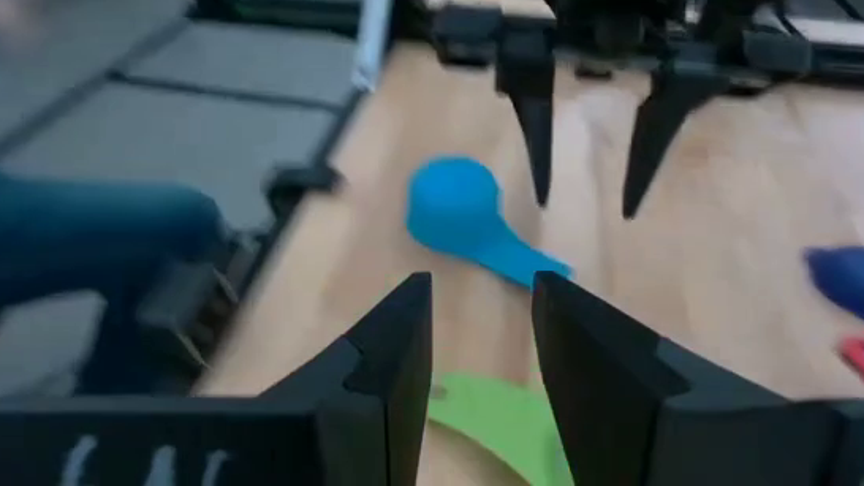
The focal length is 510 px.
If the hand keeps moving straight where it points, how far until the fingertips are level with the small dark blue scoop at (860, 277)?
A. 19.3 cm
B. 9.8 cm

A

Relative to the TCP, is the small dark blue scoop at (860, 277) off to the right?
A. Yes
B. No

A

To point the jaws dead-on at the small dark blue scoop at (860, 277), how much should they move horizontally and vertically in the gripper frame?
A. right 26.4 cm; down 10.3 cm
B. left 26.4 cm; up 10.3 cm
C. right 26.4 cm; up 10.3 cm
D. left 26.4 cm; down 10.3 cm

A

